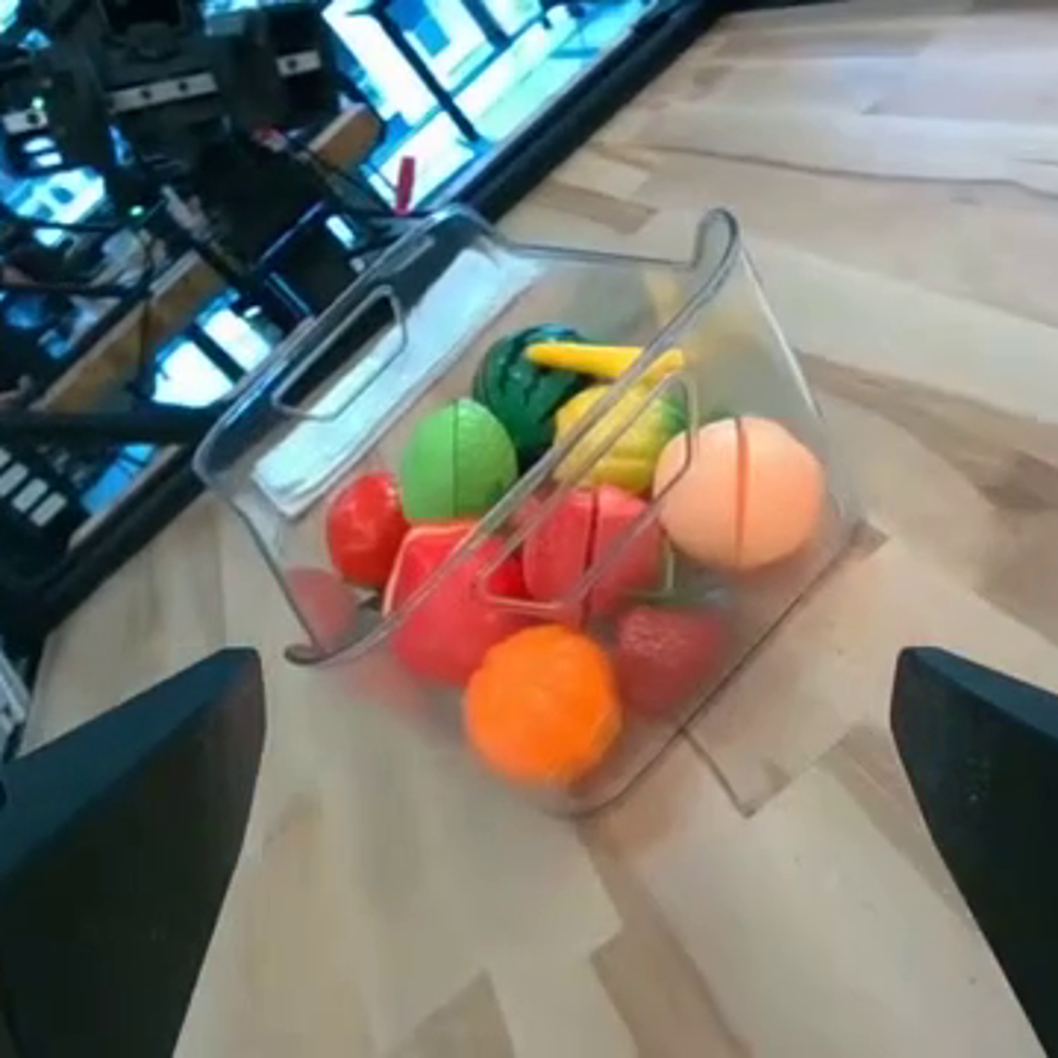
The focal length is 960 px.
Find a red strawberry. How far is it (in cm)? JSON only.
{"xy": [674, 642], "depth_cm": 28.6}
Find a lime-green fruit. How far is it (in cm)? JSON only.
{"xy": [456, 471], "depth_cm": 37.1}
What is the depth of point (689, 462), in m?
0.272
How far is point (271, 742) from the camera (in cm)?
43.9
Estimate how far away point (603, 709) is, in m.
0.281
